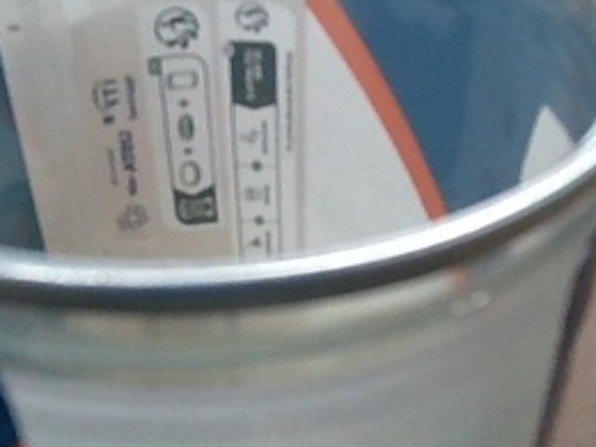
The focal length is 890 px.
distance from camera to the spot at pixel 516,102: 128 millimeters
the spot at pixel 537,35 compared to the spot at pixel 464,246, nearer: The spot at pixel 464,246
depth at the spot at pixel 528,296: 80 millimeters
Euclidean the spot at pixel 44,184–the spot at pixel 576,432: 219 millimeters
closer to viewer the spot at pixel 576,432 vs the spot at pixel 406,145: The spot at pixel 406,145
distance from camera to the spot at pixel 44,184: 149 millimeters
